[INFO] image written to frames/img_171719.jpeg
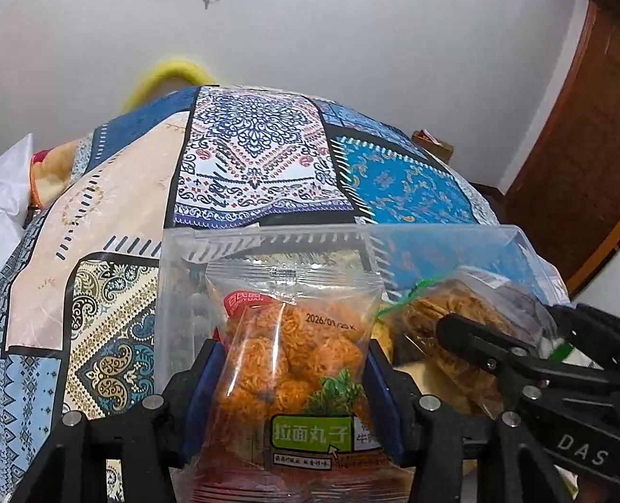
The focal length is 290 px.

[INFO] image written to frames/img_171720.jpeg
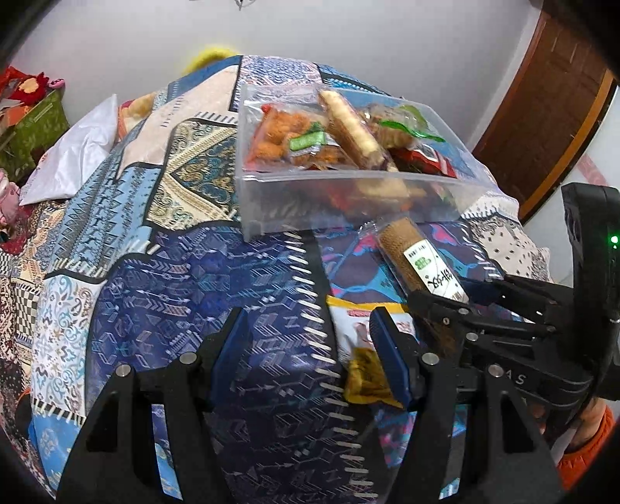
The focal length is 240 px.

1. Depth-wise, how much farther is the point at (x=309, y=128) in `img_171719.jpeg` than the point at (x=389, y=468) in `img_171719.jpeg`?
10.2 inches
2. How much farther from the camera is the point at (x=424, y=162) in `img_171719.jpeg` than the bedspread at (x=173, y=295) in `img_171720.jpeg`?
9.8 inches
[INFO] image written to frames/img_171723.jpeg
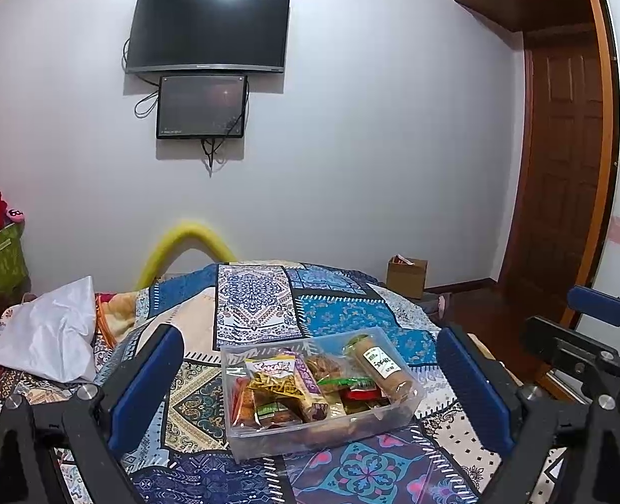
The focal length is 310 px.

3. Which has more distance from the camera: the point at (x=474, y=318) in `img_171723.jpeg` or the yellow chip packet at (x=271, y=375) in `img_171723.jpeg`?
the point at (x=474, y=318) in `img_171723.jpeg`
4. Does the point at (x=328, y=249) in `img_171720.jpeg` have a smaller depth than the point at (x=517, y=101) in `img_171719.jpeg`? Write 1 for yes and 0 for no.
1
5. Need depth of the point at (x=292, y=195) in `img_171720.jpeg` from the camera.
6.4 inches
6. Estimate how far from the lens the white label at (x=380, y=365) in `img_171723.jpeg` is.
14.8 inches
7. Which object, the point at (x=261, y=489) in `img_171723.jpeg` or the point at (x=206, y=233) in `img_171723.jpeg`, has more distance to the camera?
the point at (x=206, y=233) in `img_171723.jpeg`
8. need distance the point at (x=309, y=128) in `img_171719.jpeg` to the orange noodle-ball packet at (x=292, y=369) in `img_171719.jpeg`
12.3 inches
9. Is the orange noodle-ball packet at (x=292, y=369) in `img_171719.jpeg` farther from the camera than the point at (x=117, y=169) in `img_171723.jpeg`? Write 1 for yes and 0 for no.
0
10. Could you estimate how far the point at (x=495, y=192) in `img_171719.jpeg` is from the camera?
73.4 inches
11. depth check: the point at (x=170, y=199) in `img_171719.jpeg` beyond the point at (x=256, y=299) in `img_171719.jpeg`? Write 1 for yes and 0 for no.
1
